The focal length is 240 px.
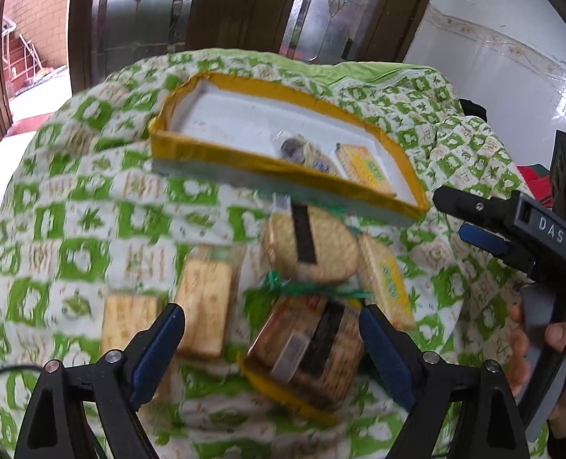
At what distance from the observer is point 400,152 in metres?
0.303

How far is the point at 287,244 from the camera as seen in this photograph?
0.518ft

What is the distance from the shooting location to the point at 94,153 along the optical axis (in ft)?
0.616

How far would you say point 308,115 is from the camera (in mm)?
340

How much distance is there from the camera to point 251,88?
0.987 feet

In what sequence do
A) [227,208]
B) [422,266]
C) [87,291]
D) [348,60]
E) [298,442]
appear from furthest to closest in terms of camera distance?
[348,60] → [422,266] → [227,208] → [87,291] → [298,442]

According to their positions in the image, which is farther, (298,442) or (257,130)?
(257,130)

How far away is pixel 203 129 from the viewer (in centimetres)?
25.0

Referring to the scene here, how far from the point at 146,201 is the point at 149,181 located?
0.97 inches

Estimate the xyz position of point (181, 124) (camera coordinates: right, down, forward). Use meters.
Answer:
(-0.113, -0.121, 0.240)

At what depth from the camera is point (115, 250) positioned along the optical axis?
5.65 inches

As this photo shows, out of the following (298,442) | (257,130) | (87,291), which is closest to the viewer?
(298,442)

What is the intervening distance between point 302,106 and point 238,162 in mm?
206

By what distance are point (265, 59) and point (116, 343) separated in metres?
0.636

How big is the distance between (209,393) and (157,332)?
0.061m

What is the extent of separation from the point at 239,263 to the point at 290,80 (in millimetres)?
321

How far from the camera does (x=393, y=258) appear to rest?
20.4 centimetres

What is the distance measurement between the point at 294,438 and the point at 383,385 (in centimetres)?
8.3

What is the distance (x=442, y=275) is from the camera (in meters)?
0.206

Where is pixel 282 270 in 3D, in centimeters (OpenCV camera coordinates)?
(-0.1, 2.5, 14.3)

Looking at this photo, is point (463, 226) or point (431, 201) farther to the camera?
point (431, 201)

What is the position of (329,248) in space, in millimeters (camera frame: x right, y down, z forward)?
(33, 13, 173)

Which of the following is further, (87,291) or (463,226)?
(463,226)
